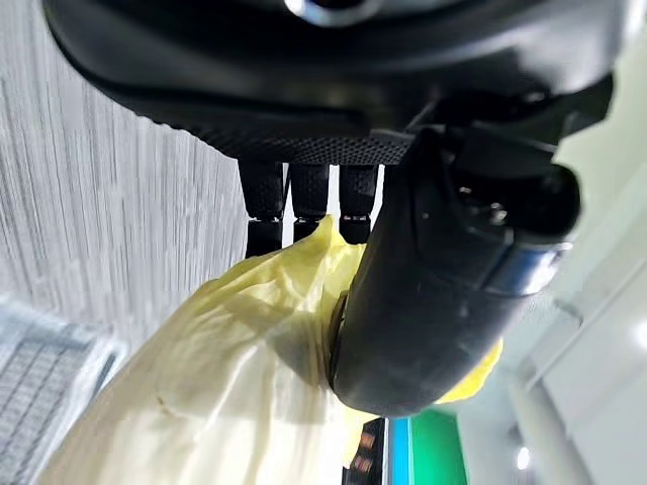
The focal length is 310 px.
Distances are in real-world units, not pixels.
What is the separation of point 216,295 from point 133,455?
40mm

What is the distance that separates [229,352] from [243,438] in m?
0.02

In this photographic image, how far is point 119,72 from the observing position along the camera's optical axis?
48mm

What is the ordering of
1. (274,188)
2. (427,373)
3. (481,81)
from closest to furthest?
1. (481,81)
2. (427,373)
3. (274,188)

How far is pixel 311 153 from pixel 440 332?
0.179 feet

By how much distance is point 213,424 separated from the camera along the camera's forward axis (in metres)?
0.07

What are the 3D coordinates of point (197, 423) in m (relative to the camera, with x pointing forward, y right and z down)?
(0.069, -0.032, 0.038)

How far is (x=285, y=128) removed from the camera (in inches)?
2.40

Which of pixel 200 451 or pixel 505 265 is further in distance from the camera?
pixel 200 451

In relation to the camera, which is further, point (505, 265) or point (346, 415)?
point (346, 415)

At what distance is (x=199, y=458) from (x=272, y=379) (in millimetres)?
22

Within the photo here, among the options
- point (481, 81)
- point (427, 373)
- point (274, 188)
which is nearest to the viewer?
point (481, 81)

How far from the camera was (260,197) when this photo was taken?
0.460 ft

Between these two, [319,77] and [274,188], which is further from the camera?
[274,188]

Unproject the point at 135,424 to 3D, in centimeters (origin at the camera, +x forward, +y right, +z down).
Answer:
(6.8, -4.5, 3.7)

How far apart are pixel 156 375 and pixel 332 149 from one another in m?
0.07

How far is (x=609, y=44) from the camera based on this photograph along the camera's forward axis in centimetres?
3.7

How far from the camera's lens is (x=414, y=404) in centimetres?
7.4

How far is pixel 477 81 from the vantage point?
44 millimetres

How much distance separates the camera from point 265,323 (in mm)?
84

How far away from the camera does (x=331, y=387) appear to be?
3.31 inches

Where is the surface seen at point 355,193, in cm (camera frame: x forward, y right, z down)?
(14.2, 0.7, -2.9)
